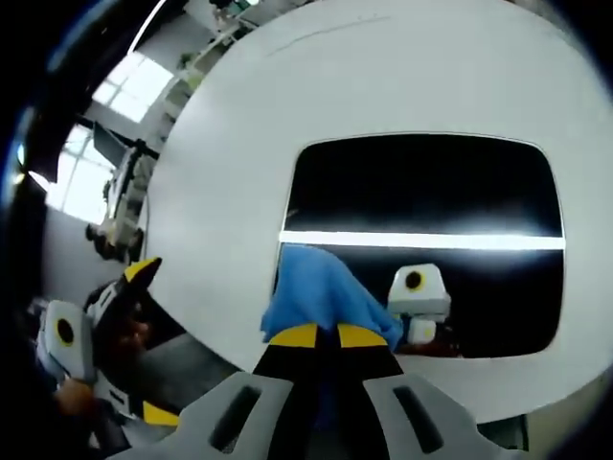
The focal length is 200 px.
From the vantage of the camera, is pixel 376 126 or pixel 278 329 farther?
pixel 376 126

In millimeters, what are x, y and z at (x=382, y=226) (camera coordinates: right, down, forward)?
(44, -5, 132)

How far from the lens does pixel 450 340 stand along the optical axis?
0.094 meters

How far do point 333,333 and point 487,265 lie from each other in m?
0.104

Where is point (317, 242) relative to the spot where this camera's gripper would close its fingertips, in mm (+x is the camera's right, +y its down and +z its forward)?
(-12, -49, 24)

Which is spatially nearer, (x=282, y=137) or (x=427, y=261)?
(x=427, y=261)

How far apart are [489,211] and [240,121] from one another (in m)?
0.330

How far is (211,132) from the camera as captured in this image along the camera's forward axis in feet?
1.025

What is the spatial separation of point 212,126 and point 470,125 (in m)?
0.412

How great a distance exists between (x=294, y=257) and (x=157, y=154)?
0.990 meters

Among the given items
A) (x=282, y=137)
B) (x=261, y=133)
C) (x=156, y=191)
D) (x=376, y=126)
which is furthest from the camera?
(x=156, y=191)

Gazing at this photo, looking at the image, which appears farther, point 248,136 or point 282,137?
point 248,136

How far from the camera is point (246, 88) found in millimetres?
302

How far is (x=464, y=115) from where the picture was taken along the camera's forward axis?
119 millimetres

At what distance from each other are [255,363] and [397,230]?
0.564 ft

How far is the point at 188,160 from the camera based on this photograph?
1.096 feet

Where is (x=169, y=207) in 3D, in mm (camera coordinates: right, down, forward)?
(-302, -55, 328)

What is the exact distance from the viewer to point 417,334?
0.102 metres

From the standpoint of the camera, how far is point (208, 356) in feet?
0.633

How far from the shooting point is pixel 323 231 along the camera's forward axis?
151mm

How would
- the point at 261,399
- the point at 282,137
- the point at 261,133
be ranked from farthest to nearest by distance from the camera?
the point at 261,133 → the point at 282,137 → the point at 261,399

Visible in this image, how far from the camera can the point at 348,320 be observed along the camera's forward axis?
10.6 cm

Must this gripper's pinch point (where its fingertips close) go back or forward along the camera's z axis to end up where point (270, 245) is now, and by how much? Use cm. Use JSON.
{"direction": "forward", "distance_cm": 5.0}

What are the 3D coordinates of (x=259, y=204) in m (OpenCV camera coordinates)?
(-0.059, -0.030, 0.196)

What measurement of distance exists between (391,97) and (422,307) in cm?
18.5

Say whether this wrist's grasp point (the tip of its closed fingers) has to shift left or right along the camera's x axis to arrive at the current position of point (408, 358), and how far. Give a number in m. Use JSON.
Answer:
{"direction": "right", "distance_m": 0.049}

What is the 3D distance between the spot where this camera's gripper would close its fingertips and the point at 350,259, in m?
0.041
